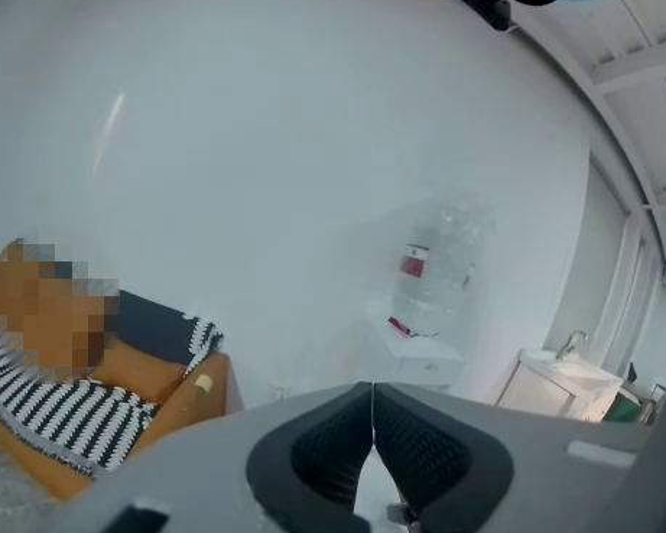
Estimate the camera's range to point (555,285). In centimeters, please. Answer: 95.4
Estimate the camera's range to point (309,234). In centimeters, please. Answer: 82.2
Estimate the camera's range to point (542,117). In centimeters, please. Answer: 79.8
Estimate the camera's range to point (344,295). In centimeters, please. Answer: 86.0
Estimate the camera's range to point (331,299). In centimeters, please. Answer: 86.0
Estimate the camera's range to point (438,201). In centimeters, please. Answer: 83.0
